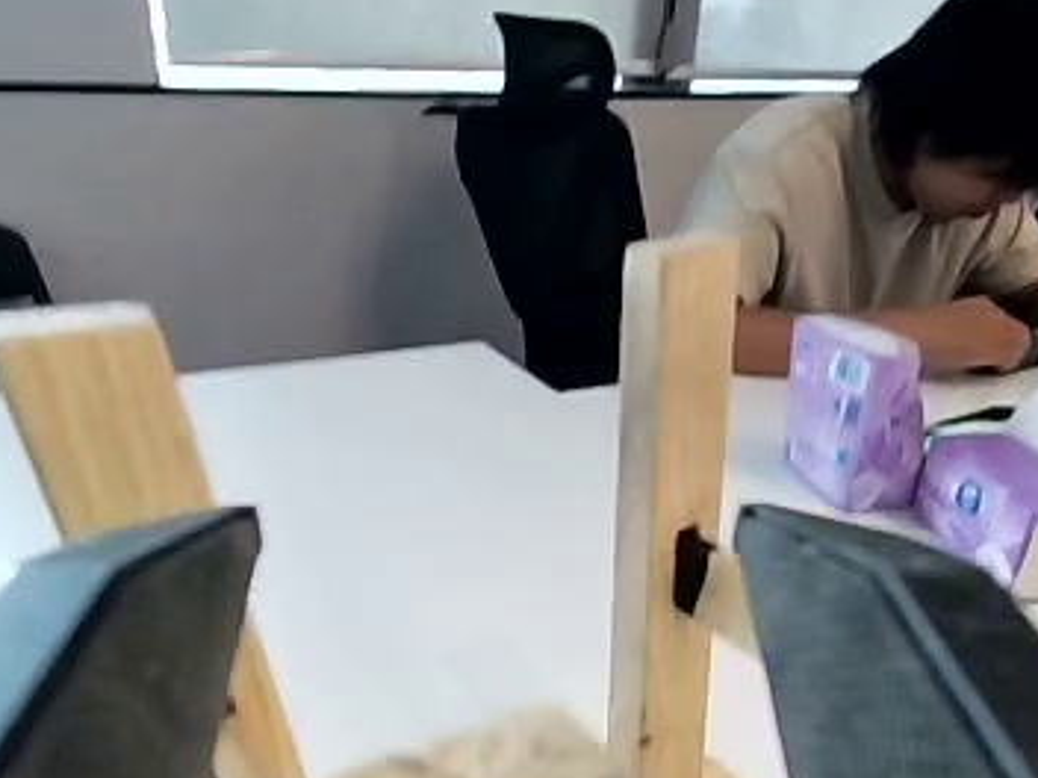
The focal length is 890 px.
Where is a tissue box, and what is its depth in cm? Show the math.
Pixel: (853, 443)
Edge pixels: (791, 414), (921, 414)
Size in the image = 921 − 791 = 130 px
Real size ≈ 9.0 cm
Depth = focal length × real size ÷ size in the image = 890 × 9.0 ÷ 130 = 61.6 cm
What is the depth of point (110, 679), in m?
0.070
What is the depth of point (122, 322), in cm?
18.0
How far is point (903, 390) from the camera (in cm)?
61.4
